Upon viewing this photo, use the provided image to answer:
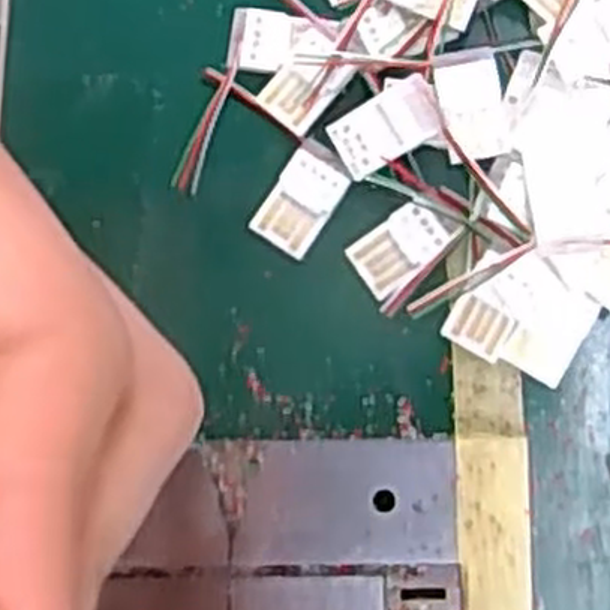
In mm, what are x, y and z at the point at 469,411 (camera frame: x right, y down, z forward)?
(29, 19, 198)

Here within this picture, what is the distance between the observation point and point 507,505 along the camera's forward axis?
18.5cm

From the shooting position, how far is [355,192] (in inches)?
7.88

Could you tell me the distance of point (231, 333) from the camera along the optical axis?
0.669ft

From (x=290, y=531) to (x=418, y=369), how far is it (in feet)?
0.115

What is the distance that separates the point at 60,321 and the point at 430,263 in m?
0.081

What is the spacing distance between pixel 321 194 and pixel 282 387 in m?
0.035

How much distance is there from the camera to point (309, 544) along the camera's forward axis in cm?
19.0

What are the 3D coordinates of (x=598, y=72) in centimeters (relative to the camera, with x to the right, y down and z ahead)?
(5.2, -4.1, 19.0)

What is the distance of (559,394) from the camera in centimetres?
19.4

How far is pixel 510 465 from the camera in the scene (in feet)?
0.608

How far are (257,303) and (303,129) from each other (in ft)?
0.107

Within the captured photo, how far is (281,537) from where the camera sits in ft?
0.628

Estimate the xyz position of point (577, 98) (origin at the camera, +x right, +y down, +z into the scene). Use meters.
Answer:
(0.049, -0.037, 0.191)

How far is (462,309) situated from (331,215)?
2.9cm

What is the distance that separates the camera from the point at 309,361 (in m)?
0.202

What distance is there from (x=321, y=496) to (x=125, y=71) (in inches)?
3.41

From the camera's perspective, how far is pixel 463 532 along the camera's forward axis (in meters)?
0.186
